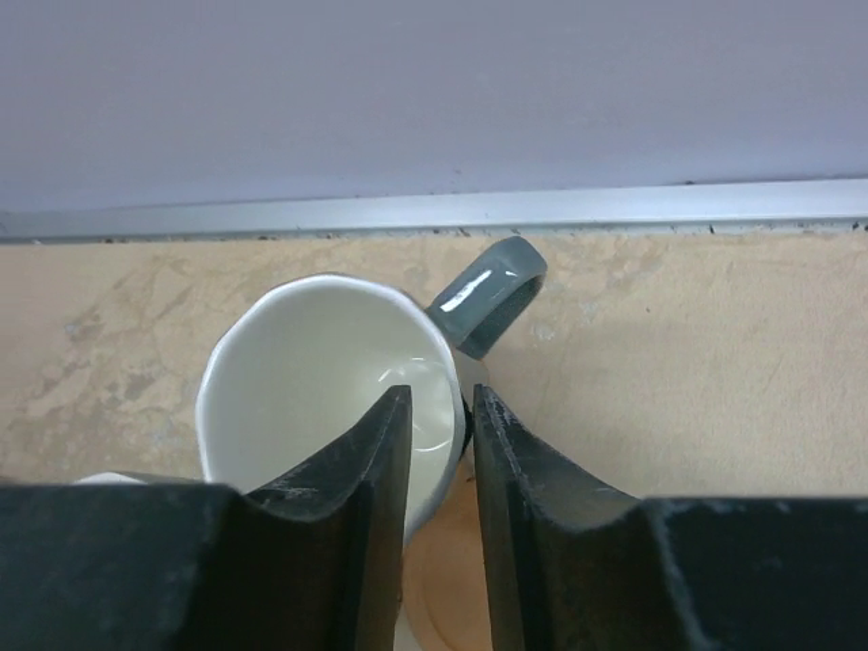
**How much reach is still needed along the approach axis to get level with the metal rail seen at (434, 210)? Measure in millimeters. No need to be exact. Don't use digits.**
One hundred seventy millimetres

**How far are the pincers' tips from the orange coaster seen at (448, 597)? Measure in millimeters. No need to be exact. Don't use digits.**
One hundred thirty-two millimetres

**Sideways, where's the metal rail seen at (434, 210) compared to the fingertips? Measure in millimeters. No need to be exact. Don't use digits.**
Left five millimetres

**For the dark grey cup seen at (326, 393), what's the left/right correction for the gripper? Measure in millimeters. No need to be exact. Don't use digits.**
Left thirty-eight millimetres

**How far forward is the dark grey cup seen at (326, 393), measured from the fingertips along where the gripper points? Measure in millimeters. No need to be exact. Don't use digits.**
Seventeen millimetres

